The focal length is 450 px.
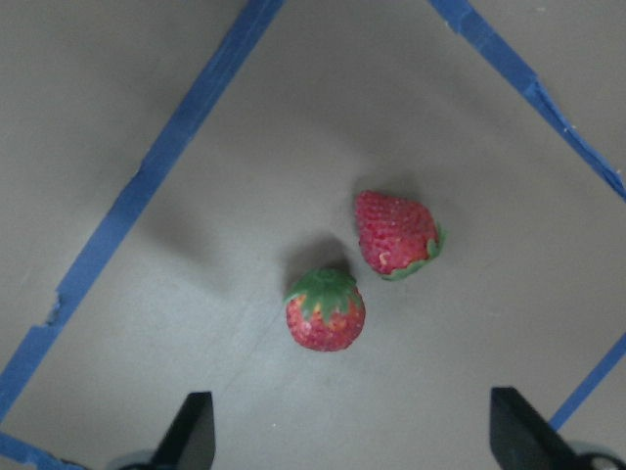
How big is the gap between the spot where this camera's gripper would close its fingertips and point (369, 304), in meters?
0.050

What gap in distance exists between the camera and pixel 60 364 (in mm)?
179

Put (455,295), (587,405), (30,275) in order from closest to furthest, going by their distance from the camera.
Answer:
1. (30,275)
2. (455,295)
3. (587,405)

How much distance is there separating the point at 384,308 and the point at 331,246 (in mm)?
39

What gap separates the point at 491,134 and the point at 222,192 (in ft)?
0.368

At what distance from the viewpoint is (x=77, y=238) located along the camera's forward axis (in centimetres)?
16.8

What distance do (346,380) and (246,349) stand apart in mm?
49

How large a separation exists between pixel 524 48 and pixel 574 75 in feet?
0.087

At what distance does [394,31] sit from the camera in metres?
0.169

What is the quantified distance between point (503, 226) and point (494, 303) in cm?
3.7

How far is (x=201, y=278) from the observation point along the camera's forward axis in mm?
181

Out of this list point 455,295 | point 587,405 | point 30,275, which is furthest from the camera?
point 587,405

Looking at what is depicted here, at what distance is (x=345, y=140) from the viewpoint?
6.98 inches

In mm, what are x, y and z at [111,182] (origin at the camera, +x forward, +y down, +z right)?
(165, -20, -74)

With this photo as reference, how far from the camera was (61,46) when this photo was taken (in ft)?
0.491

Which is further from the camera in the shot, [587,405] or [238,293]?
[587,405]

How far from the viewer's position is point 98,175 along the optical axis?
6.42 inches

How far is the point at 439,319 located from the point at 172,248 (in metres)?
0.122

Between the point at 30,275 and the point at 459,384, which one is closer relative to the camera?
the point at 30,275

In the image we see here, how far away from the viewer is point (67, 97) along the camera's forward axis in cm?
15.4

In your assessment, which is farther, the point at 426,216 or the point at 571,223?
the point at 571,223

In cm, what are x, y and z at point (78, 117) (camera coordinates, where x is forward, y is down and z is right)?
(15.7, -4.1, -8.1)

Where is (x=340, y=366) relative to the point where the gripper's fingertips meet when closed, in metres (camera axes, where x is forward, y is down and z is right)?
(0.045, 0.001, 0.000)

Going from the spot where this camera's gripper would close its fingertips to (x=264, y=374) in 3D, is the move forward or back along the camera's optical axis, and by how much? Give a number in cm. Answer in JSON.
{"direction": "forward", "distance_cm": 3.8}

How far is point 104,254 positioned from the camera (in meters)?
0.171

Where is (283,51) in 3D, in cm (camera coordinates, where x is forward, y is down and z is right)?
(16.4, -6.7, -1.1)

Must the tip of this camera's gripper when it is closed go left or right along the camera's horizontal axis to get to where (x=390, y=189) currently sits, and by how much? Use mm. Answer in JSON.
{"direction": "right", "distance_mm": 19}
